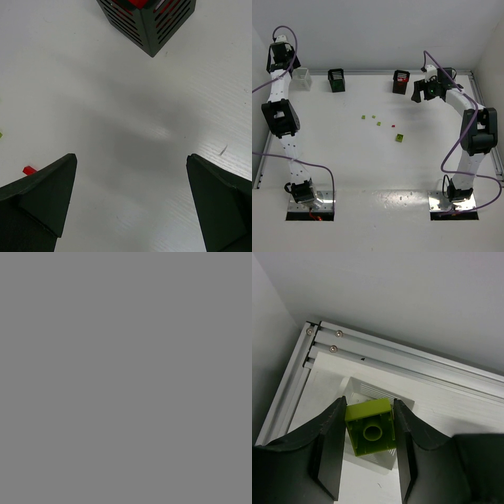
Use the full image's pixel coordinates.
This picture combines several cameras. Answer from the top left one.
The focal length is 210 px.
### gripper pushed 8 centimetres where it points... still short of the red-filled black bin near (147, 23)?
yes

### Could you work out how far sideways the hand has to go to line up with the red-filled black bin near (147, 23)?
right: 0.014 metres

